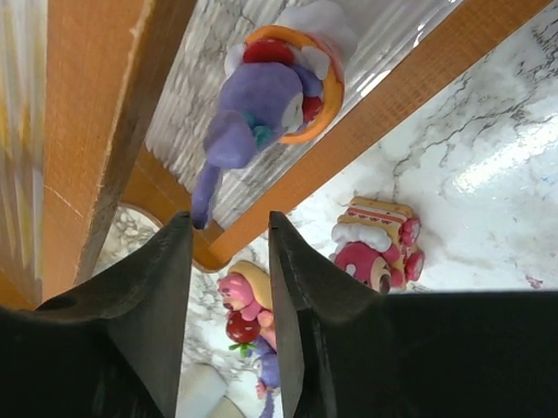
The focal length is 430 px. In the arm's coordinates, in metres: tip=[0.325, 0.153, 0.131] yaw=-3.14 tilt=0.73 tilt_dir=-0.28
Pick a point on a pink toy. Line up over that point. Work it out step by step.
Pink toy: pixel (374, 234)
Going straight down, the gripper lands at: (361, 113)
Offset right in the image ≈ 0.022 m
Offset up in the image ≈ -0.066 m
Image right, in the arm's axes = (cos(yaw), sin(yaw)) = (cos(-3.14), sin(-3.14)) = (-1.000, -0.002)
Image up, in the arm's axes = (-sin(yaw), cos(yaw)) = (0.002, -1.000)
Move = offset right × image right + offset up × image up = 0.022 × (-1.000, -0.002) + (-0.066) × (0.002, -1.000) = (-0.022, 0.066) m
New position = tip + move = (0.325, 0.153) + (-0.022, 0.066) = (0.303, 0.219) m
Length of the move = √((-0.022)² + 0.066²) = 0.070 m
Lined up before moving (within 0.02 m)? 0.070 ≥ 0.02, so no
